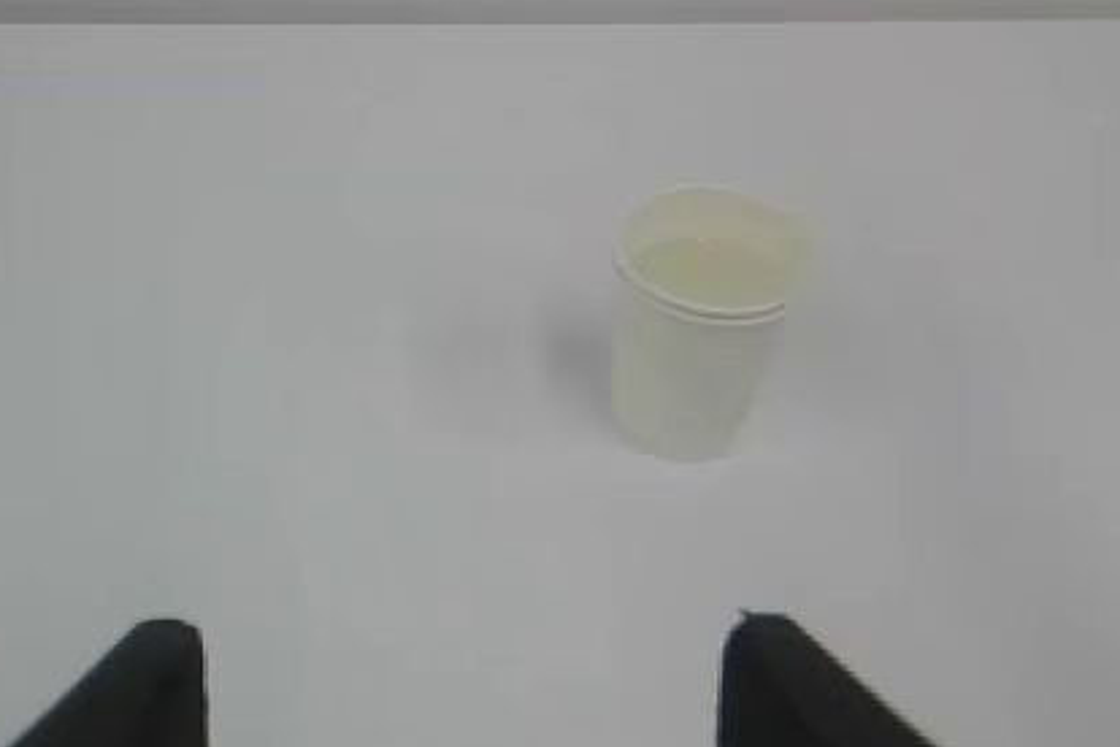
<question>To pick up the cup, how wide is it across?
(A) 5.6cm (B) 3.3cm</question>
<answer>(A)</answer>
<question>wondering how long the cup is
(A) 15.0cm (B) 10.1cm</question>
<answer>(B)</answer>
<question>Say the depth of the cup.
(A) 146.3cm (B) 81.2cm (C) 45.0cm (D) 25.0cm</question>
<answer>(C)</answer>
